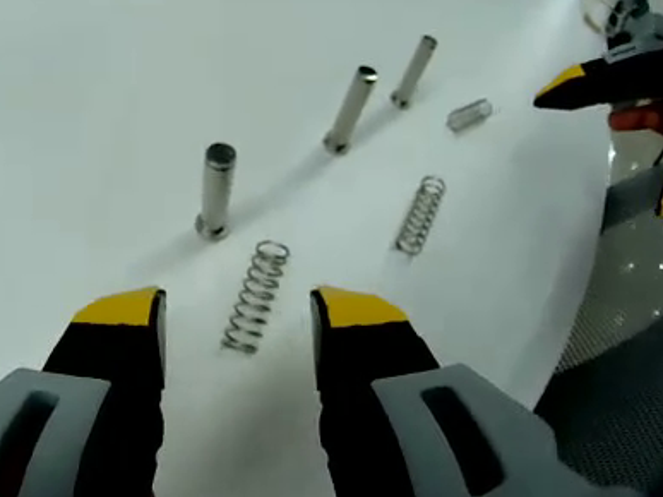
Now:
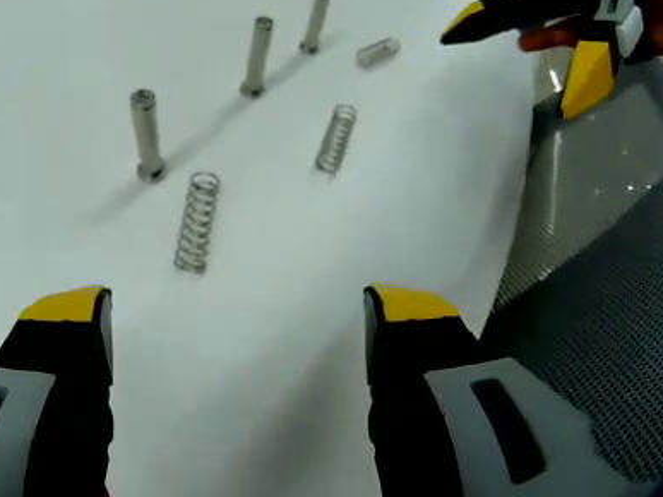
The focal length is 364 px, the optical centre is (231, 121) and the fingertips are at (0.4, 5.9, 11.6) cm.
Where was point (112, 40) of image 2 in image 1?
[186, 61]
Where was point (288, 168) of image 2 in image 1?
[364, 243]
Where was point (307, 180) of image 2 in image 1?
[383, 260]
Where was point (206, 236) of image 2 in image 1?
[264, 313]
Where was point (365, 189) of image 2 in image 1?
[440, 271]
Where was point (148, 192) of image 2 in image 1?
[205, 251]
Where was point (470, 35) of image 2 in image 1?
[563, 102]
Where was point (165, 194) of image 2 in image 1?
[224, 256]
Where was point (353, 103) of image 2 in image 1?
[442, 175]
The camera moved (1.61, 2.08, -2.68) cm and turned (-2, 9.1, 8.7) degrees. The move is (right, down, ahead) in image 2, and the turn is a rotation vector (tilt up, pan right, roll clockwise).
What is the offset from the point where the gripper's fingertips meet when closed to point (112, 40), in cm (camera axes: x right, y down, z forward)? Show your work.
Match in image 1: (186, 61)
Lens distortion: too large to triangulate
Depth ~ 28.3 cm
Right of the camera ~ -9.8 cm
Down from the camera ~ -6.7 cm
From the fingertips = (right, down, depth) - fingertips = (-9.8, -6.7, 28.3) - (0.4, 5.9, 11.6) = (-10.2, -12.6, 16.7) cm
If I closed now, would that point be between the fingertips? no
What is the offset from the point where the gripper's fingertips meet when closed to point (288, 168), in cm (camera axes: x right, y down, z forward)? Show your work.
Match in image 1: (364, 243)
Lens distortion: too large to triangulate
Depth ~ 21.5 cm
Right of the camera = (x - centre x) * depth / focal length = (288 - 231) * 21.5 / 364 = 3.4 cm
Down from the camera = (y - centre y) * depth / focal length = (168 - 121) * 21.5 / 364 = 2.8 cm
From the fingertips = (right, down, depth) - fingertips = (3.4, 2.8, 21.5) - (0.4, 5.9, 11.6) = (3.0, -3.1, 9.9) cm
If I closed now, would that point be between the fingertips? no
